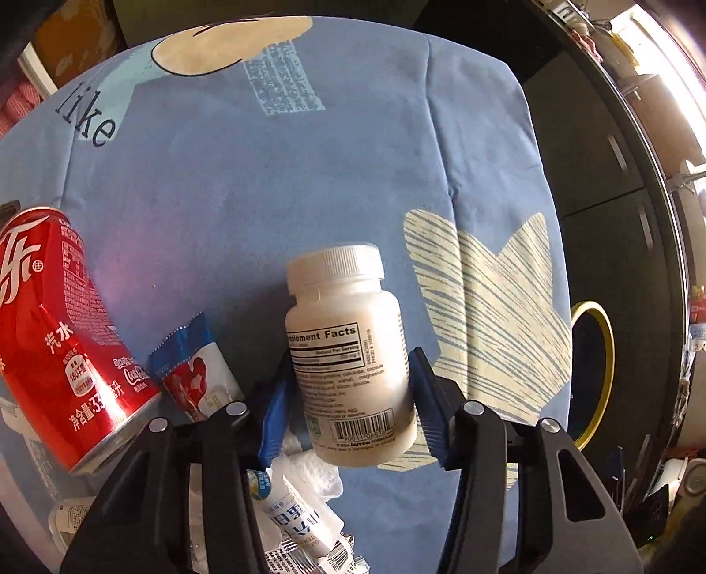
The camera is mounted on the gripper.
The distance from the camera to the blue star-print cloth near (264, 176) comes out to 13.3 cm.
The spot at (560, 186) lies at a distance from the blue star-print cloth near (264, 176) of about 76.1 cm.
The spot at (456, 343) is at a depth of 15.3 cm.
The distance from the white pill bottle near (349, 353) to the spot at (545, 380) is 19.4 cm.
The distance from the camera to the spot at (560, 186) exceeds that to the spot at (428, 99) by 36.4 cm.
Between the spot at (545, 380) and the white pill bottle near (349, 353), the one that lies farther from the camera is the spot at (545, 380).
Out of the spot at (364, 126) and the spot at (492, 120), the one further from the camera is the spot at (492, 120).
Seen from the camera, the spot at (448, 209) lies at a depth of 16.1 cm.
